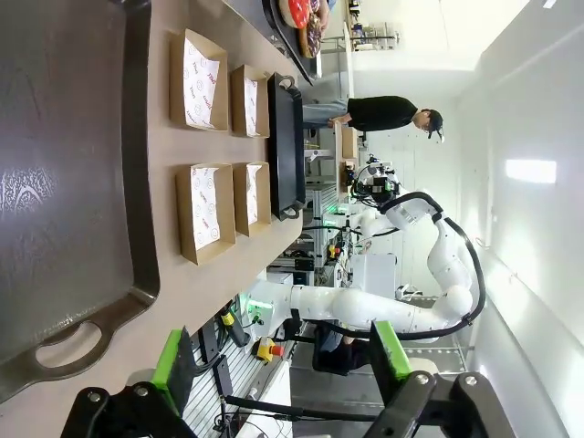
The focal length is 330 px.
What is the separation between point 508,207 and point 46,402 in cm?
364.2

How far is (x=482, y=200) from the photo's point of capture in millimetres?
3537

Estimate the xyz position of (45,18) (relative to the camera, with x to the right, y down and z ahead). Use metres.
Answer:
(-0.229, -0.191, 0.200)

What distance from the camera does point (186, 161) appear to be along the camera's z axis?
1.547 feet

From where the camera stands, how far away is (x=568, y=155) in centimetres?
181.0

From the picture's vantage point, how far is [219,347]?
868 millimetres

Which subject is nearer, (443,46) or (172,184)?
(172,184)

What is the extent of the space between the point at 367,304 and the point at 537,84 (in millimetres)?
2613

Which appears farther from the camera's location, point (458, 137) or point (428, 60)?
point (458, 137)

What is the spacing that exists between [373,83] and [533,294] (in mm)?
3129

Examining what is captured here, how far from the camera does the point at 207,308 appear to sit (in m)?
0.54

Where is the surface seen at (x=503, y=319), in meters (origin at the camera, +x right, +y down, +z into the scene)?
(2.234, 1.018, 2.885)

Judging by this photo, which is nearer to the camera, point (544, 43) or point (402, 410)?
point (402, 410)

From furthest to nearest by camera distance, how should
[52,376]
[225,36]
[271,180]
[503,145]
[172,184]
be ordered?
[503,145] > [271,180] > [225,36] > [172,184] > [52,376]

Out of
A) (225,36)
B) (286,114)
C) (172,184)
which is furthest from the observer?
(286,114)

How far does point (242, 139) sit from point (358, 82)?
3813 millimetres

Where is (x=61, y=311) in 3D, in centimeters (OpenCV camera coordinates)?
(-21.8, 8.4, 25.3)

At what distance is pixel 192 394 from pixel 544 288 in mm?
2781

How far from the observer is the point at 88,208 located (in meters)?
0.29

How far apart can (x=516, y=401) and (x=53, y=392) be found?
3.47m

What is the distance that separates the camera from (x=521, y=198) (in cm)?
260.2

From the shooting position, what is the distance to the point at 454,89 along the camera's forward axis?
3797 millimetres

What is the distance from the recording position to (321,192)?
2.74m
